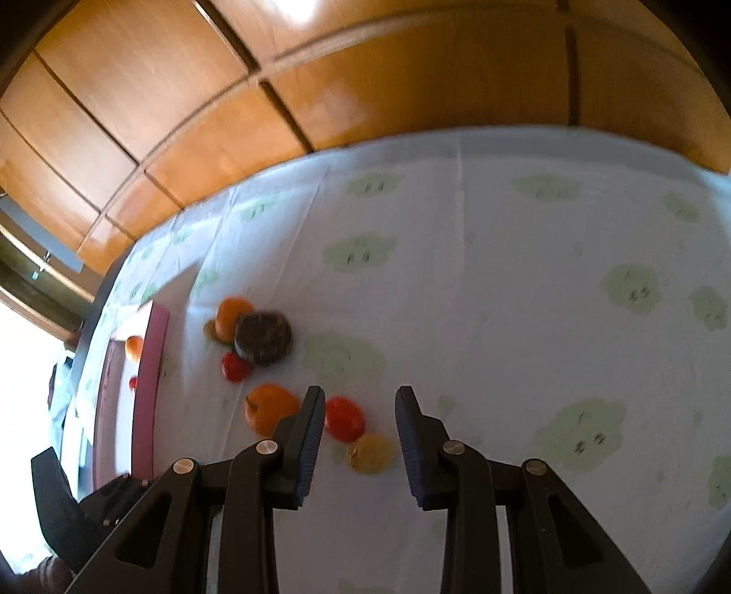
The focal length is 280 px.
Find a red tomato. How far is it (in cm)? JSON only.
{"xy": [343, 415], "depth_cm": 16.3}
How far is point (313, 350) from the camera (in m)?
0.215
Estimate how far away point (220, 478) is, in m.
0.065
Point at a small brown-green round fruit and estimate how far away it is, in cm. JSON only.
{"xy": [371, 452], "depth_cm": 14.5}
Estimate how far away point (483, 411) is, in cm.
15.1
